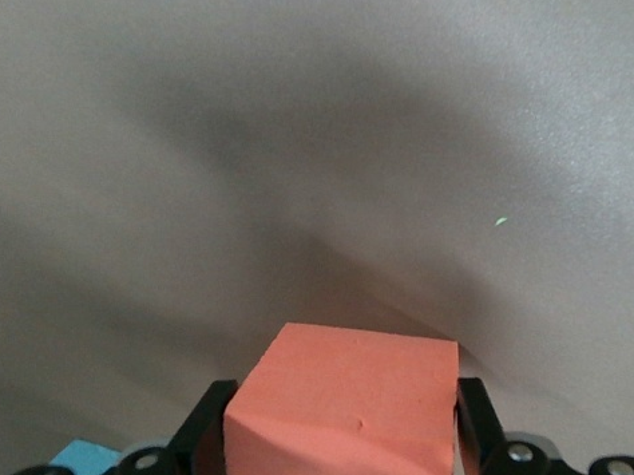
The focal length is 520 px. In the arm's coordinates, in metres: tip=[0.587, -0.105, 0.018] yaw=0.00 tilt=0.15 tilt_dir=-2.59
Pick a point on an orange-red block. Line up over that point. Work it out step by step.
Orange-red block: pixel (345, 427)
Spot straight below the gripper: (347, 396)
Gap right in the image ≈ 0.006 m
Gap up in the image ≈ 0.012 m (measured parallel to the ground, though from here the point appears below the landing spot)
Image right, in the arm's axes = (cos(yaw), sin(yaw)) = (cos(0.00), sin(0.00)) = (1.000, 0.000)
Image up, in the arm's axes = (-sin(yaw), cos(yaw)) = (0.000, 1.000)
Move = gap right × image right + gap up × image up = 0.006 × (1.000, 0.000) + 0.012 × (0.000, 1.000) = (0.006, 0.012) m
Goal = tip + move = (0.587, -0.105) + (0.006, 0.012) = (0.593, -0.093) m
Length of the move = √(0.006² + 0.012²) = 0.013 m
Lined up already (within 0.02 m)? 0.013 < 0.02, so yes
